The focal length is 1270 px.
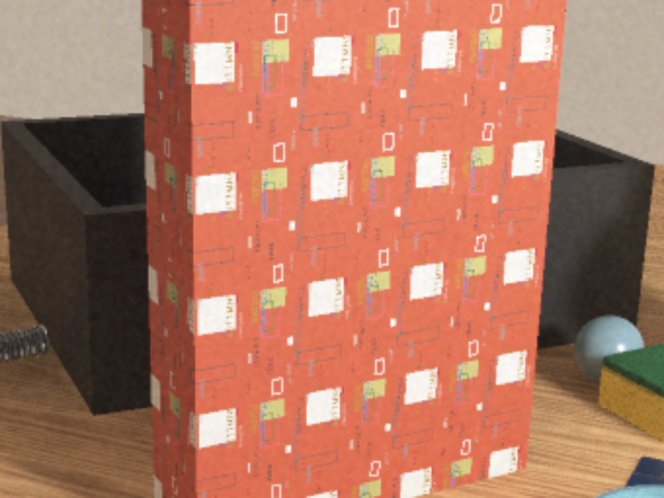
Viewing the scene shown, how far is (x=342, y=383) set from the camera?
23.72 inches

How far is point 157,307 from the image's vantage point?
0.594m

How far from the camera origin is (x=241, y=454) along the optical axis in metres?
0.585

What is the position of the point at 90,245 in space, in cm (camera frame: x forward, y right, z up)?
(70.0, -13.3, 0.2)

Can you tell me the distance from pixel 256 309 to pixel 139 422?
18.7 cm

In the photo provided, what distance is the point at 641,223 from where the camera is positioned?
2.792ft

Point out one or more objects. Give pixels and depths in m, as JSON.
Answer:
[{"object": "box", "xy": [344, 194], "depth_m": 0.574}]

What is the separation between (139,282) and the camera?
28.26 inches

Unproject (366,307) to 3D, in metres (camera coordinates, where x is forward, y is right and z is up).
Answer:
(0.597, 0.016, -0.028)

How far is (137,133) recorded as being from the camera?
0.951 m

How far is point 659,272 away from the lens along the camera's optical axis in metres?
1.011

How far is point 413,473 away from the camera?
2.099ft
